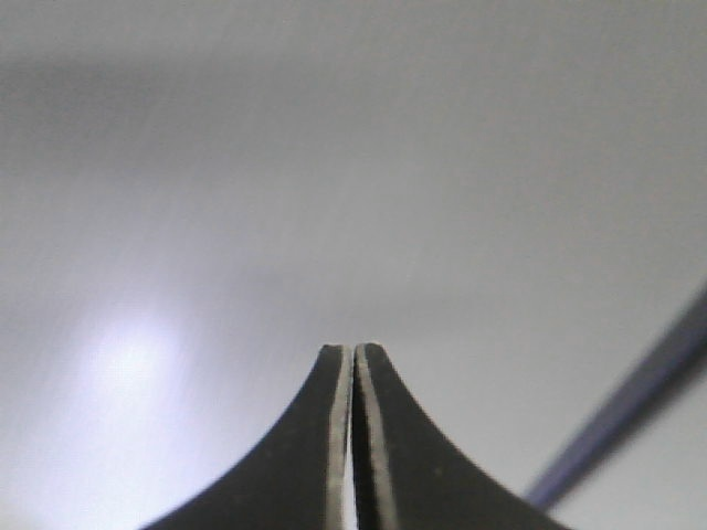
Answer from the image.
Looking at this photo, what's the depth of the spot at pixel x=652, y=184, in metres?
0.19
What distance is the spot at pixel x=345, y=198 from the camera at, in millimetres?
191
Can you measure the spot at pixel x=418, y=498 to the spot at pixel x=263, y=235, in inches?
6
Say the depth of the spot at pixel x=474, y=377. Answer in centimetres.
24
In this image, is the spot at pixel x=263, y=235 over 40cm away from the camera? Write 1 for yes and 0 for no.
0
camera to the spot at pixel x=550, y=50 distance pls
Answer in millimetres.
167
